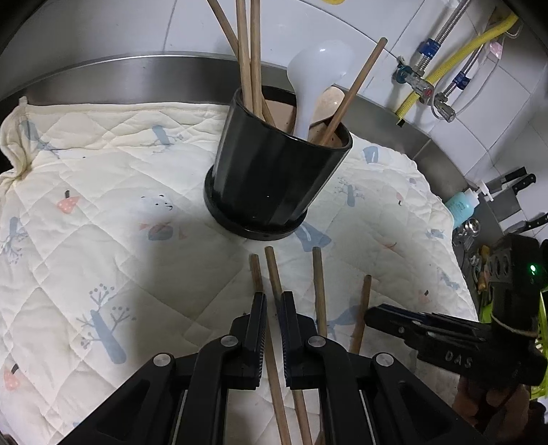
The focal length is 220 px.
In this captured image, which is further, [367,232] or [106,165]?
[367,232]

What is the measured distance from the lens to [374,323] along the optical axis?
0.545 ft

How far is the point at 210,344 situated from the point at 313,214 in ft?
0.682

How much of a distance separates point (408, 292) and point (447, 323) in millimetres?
102

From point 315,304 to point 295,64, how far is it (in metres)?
0.236

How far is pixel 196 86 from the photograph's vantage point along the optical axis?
216 mm

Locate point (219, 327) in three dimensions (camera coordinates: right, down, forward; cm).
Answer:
(-4.1, 7.9, 15.1)

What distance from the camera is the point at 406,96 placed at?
1.177 ft

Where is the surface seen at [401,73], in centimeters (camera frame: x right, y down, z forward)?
(23.6, -28.5, 29.4)

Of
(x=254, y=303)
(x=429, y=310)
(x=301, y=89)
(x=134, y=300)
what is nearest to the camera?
(x=254, y=303)

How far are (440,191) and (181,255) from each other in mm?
635

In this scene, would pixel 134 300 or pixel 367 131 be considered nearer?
pixel 134 300

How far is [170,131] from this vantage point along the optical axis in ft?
0.791

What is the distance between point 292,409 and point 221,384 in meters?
0.118

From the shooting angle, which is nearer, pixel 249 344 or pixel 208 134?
pixel 249 344

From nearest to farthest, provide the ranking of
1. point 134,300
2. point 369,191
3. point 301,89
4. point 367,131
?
point 134,300, point 301,89, point 369,191, point 367,131

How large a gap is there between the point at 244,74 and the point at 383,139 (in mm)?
393

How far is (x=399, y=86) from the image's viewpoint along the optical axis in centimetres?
33.3

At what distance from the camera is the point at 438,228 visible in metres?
0.376

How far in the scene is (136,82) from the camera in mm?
176

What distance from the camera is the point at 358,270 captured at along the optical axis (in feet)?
0.774

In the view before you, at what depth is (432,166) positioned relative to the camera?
494mm

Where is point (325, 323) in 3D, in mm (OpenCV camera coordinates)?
(46, 89, 179)
